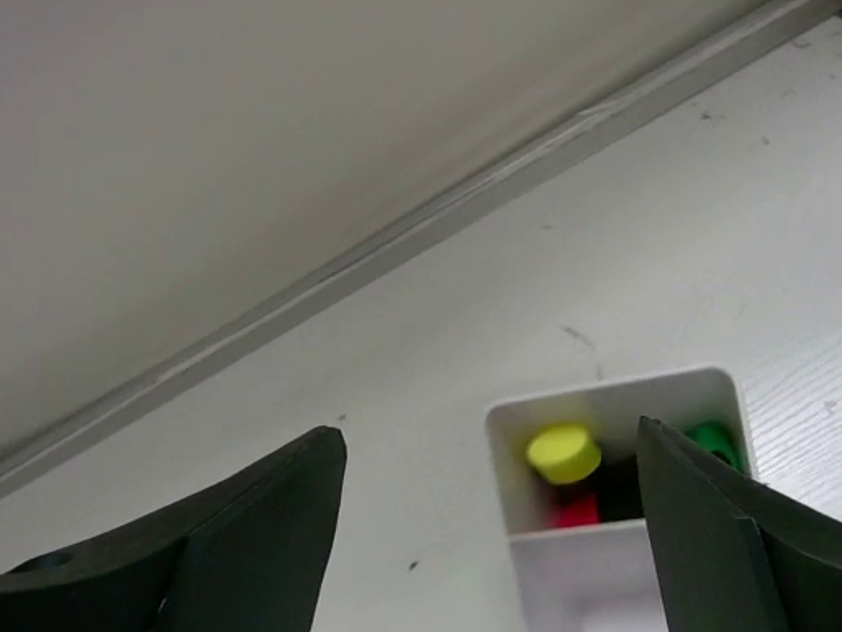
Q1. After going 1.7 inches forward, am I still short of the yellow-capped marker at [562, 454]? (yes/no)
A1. Yes.

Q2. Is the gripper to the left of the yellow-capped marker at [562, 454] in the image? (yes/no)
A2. Yes.

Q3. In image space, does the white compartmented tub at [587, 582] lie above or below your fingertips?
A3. Below.

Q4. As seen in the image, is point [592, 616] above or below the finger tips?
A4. Below.

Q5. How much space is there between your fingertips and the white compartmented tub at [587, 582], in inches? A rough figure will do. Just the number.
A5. 7

